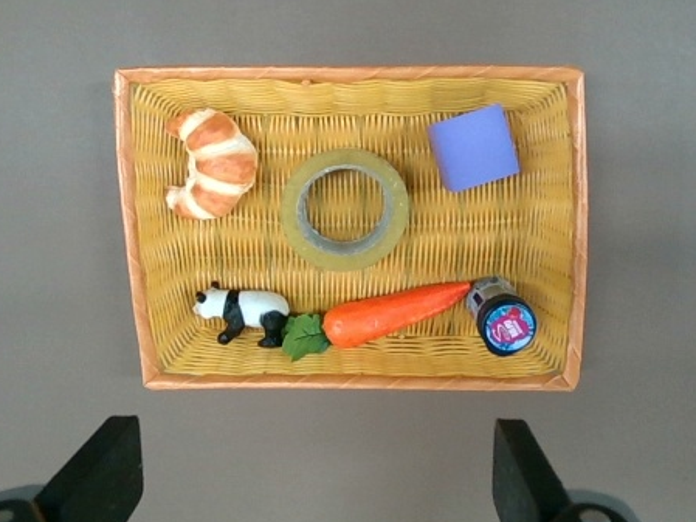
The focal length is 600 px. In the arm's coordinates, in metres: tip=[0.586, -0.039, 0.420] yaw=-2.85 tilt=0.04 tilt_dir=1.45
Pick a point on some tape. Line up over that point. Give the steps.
Tape: pixel (327, 253)
Where the gripper would land: (350, 245)
Error right in the image ≈ -0.019 m
Error up in the image ≈ -0.005 m
Image right, in the arm's axes = (cos(yaw), sin(yaw)) = (cos(-2.85), sin(-2.85)) = (-0.958, -0.287)
Image up, in the arm's axes = (-sin(yaw), cos(yaw)) = (0.287, -0.958)
Move = error right × image right + error up × image up = -0.019 × (-0.958, -0.287) + (-0.005) × (0.287, -0.958) = (0.017, 0.010) m
New position = tip + move = (0.586, -0.039) + (0.017, 0.010) = (0.603, -0.029) m
Length of the move = √(0.017² + 0.010²) = 0.01972 m
Lined up to begin with (within 0.02 m)? 0.01972 < 0.02, so yes
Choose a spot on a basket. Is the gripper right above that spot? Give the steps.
Basket: pixel (516, 228)
Where the gripper would land: (350, 245)
Error right in the image ≈ 0.159 m
Error up in the image ≈ 0.010 m
Image right, in the arm's axes = (cos(yaw), sin(yaw)) = (cos(-2.85), sin(-2.85)) = (-0.958, -0.287)
Image up, in the arm's axes = (-sin(yaw), cos(yaw)) = (0.287, -0.958)
Move = error right × image right + error up × image up = 0.159 × (-0.958, -0.287) + 0.010 × (0.287, -0.958) = (-0.149, -0.055) m
New position = tip + move = (0.586, -0.039) + (-0.149, -0.055) = (0.437, -0.094) m
Length of the move = √((-0.149)² + (-0.055)²) = 0.159 m
Lined up (within 0.02 m)? 0.159 ≥ 0.02, so no
